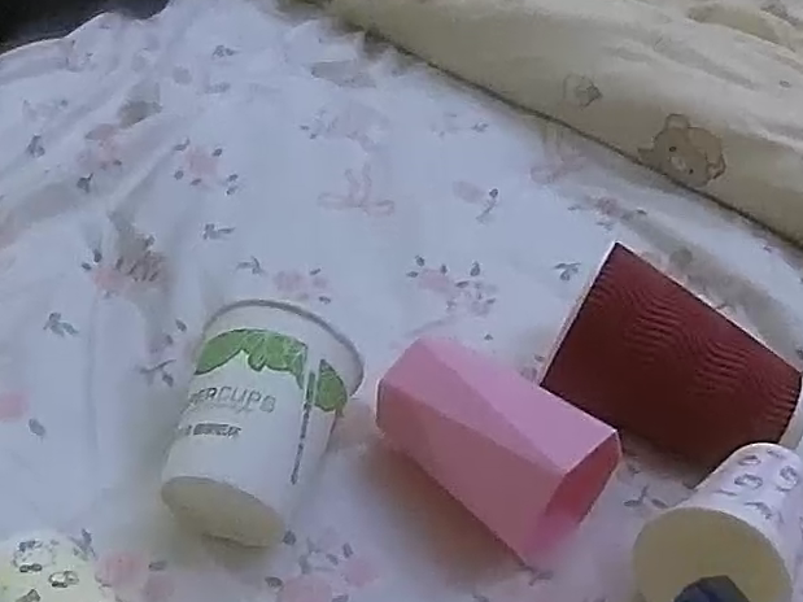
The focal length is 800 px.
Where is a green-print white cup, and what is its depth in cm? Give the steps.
Location: (274, 376)
Endpoints: (199, 529), (306, 310)
Size in pixels = √((306 - 199)² + (529 - 310)²) = 244 px
Actual size ≈ 9.6 cm
Distance from the camera = focal length × actual size / size in pixels = 800 × 9.6 / 244 = 31.5 cm
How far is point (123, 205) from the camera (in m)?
0.47
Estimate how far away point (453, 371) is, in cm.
32.7
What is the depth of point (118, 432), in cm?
35.0
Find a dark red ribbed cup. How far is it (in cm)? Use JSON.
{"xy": [649, 358], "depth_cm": 34.0}
